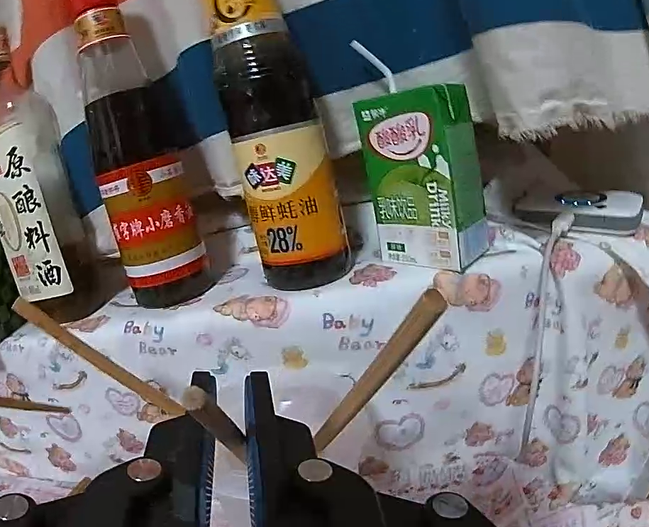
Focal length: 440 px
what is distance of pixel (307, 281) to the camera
I'd estimate 10.7 inches.
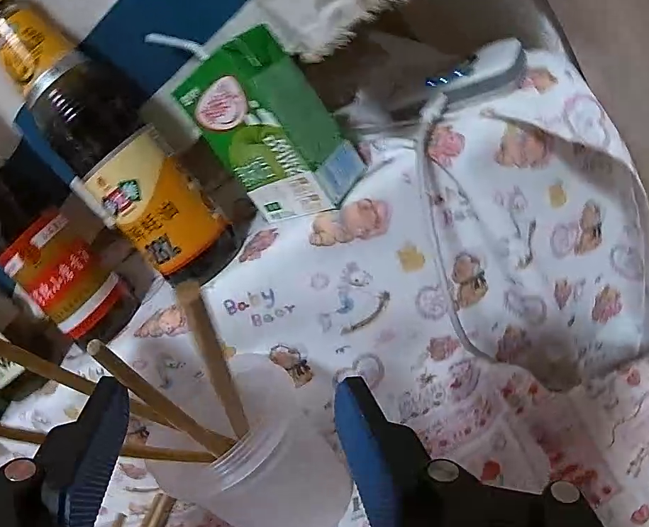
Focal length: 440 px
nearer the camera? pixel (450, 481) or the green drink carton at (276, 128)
Pretty sure it's pixel (450, 481).
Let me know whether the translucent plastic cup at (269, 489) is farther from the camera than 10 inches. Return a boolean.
false
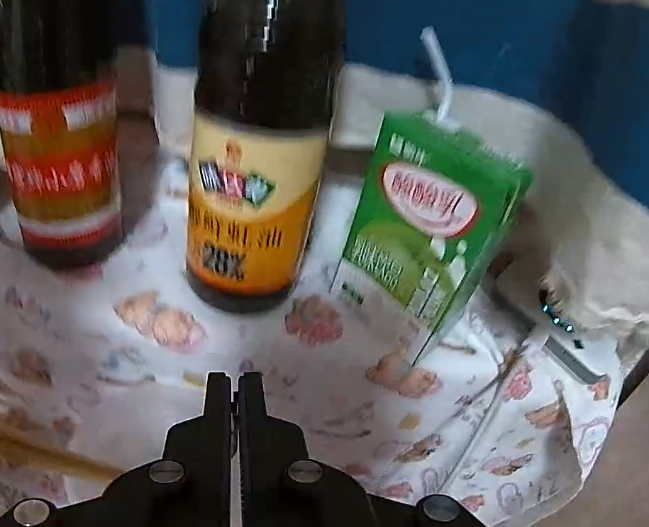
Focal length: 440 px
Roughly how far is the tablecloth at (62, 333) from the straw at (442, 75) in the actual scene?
Best guess: 9.0 inches.
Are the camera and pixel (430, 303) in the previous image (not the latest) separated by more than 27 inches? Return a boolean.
false
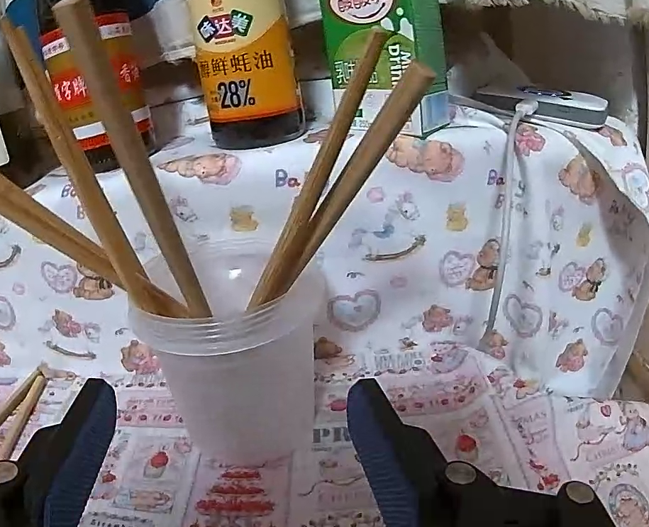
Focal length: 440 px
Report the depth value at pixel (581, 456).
Around 8.0 inches.
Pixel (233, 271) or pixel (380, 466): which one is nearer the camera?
Pixel (380, 466) is the nearer one.
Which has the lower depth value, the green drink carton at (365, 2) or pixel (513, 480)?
Going with pixel (513, 480).
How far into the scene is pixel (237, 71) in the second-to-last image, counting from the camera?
Looks like 5.7 inches.
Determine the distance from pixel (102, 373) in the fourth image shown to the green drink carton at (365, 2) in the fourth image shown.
It comes to 12.3 inches.
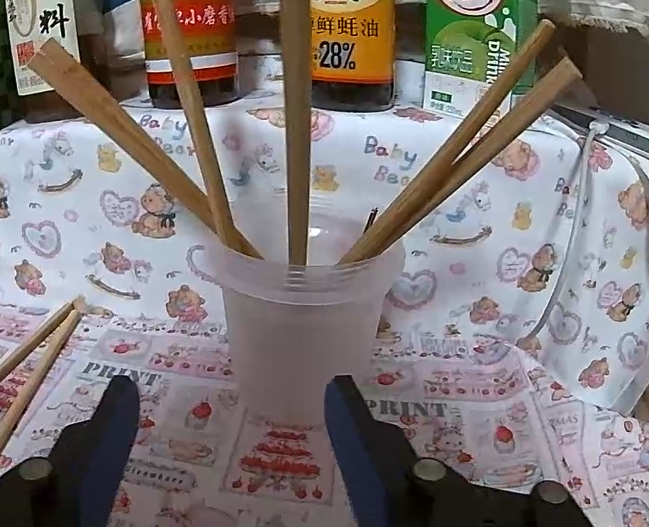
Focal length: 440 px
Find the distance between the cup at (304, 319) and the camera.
Looks like 7.1 inches.
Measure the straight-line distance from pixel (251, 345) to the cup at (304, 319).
They're about 1.5 inches apart.
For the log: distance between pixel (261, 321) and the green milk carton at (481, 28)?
Around 8.2 inches.
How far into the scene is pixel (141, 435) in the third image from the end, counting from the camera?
About 8.2 inches.
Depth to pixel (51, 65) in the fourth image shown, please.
It's 8.5 inches away.
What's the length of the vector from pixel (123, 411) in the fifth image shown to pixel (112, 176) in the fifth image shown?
Close to 7.6 inches.
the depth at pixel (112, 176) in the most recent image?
About 9.6 inches.
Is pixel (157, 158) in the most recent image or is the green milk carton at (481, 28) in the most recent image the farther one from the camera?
The green milk carton at (481, 28) in the most recent image is deeper.
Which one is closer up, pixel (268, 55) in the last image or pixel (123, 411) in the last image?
Pixel (123, 411) in the last image, by the look of it.
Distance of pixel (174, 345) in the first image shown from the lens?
Roughly 10.5 inches.
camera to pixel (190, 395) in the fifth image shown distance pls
About 9.4 inches.
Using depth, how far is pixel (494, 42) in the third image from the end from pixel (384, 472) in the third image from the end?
Straight line: 11.1 inches.
